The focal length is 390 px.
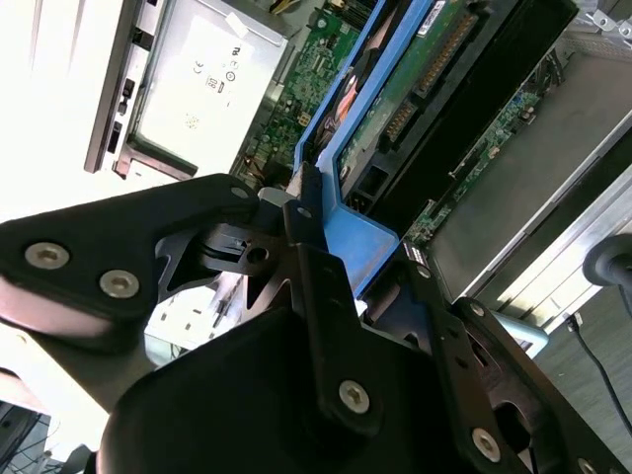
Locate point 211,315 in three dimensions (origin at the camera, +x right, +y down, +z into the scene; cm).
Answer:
(-15.4, 12.1, 58.2)

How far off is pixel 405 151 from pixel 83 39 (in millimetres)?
435

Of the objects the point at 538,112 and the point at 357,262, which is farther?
the point at 538,112

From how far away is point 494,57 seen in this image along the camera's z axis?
0.107 meters

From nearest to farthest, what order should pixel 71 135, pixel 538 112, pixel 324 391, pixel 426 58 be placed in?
pixel 324 391 → pixel 426 58 → pixel 538 112 → pixel 71 135

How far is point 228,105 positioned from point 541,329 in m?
0.544

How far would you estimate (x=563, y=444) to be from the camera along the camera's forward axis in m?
0.082

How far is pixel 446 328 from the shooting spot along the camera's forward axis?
97mm

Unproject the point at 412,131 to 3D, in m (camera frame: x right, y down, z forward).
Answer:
(0.030, -0.032, 0.120)

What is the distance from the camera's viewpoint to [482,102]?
11.2cm

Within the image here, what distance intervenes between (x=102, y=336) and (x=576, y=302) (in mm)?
657

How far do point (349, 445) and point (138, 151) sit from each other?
0.968ft

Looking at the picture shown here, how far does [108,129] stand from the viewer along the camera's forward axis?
11.31 inches

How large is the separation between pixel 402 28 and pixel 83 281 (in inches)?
5.10

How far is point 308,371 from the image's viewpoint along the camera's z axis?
6.6cm

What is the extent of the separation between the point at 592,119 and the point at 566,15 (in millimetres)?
269

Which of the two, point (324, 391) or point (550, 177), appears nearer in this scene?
point (324, 391)

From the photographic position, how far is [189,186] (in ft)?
0.328

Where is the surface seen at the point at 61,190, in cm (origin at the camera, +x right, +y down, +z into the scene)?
(-32.7, -5.7, 50.0)

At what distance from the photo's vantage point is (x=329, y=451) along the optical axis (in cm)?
6.1

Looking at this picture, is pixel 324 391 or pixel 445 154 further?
pixel 445 154

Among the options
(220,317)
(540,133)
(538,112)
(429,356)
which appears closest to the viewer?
(429,356)

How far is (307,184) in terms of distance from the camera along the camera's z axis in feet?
0.465
